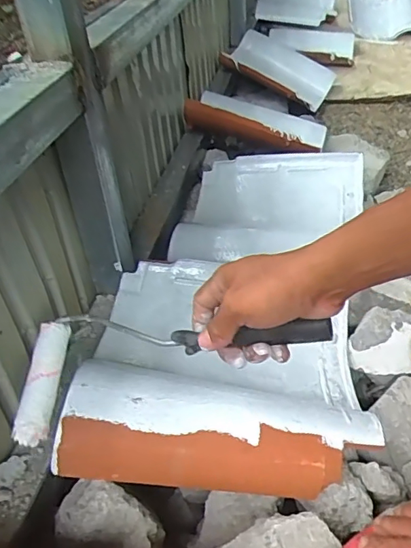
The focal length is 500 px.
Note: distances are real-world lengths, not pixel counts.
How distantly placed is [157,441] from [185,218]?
0.631 m

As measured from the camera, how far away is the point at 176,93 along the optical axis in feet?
4.377

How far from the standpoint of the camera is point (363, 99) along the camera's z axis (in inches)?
62.09

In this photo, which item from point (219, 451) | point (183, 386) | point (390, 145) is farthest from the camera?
point (390, 145)

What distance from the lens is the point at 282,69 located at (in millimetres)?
1618

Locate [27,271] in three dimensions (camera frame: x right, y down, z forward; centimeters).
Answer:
(-19.9, -0.3, 57.4)

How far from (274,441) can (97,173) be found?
1.228ft

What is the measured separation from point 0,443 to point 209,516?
231 mm

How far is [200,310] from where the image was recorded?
451mm

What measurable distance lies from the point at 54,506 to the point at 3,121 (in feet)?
1.345

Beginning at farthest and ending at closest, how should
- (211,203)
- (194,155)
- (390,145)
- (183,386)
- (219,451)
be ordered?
(390,145)
(194,155)
(211,203)
(183,386)
(219,451)

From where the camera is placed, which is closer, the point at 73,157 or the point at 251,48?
the point at 73,157

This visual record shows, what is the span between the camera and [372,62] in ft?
5.937

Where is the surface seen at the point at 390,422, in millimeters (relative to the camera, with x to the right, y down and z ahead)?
(217, 174, 587)

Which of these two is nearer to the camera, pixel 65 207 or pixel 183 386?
pixel 183 386

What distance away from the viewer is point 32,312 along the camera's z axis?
585 mm

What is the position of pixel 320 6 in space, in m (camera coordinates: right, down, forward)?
(0.503, -1.174, 2.175)

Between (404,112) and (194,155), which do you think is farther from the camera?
(404,112)

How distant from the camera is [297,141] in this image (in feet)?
3.419

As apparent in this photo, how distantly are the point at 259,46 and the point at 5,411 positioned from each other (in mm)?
1496

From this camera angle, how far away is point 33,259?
58.6 centimetres

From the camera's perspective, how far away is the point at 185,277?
27.66 inches

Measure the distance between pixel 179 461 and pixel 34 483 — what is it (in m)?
0.160
